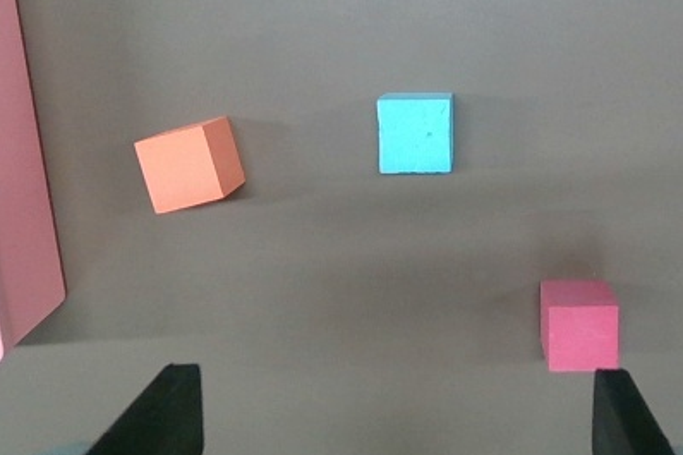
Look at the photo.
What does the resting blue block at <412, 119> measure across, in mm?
59 mm
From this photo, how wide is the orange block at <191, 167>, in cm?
7.8 cm
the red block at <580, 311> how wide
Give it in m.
0.064 m
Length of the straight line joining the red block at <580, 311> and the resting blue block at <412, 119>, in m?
0.212 m
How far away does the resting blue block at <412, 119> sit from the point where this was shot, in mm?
528 mm
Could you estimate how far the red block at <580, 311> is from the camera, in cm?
55.2 cm
